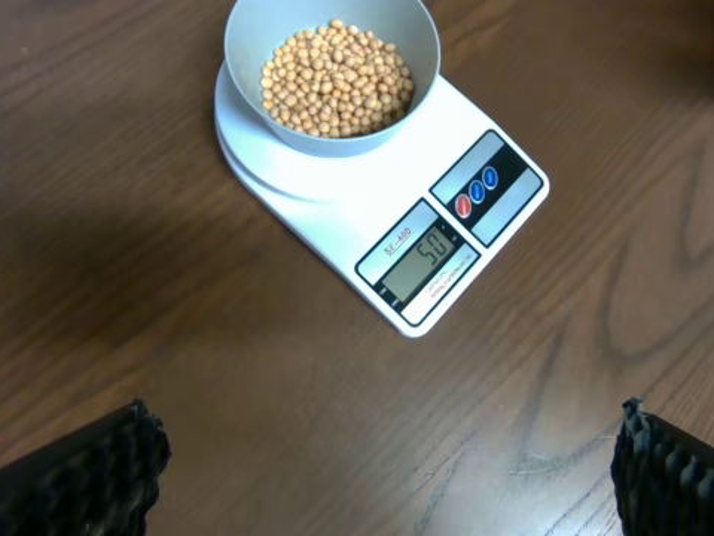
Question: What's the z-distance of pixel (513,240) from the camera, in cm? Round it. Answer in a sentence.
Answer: From the viewpoint of this photo, pixel (513,240) is 34cm away.

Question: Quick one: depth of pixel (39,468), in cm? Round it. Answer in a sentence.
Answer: The distance between the lens and pixel (39,468) is 7cm.

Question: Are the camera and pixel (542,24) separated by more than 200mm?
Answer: Yes.

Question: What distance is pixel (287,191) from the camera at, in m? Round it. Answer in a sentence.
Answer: Looking through the camera, pixel (287,191) is about 0.30m away.

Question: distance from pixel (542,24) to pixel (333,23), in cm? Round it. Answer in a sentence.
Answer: The straight-line distance between pixel (542,24) and pixel (333,23) is 19cm.

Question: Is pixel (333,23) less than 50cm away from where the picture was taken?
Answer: Yes.

